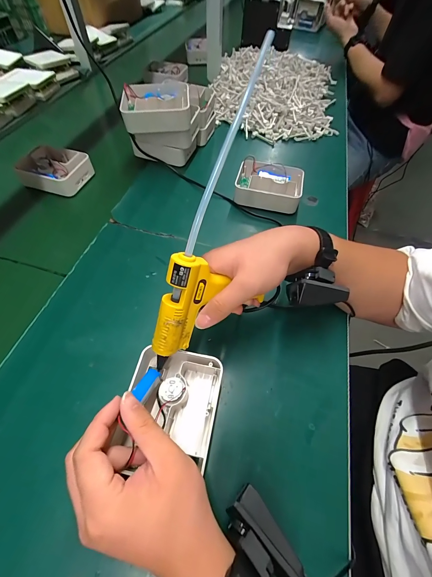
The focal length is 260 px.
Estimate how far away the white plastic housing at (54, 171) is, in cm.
54.4
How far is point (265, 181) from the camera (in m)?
0.493
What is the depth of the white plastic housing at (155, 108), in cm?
50.0
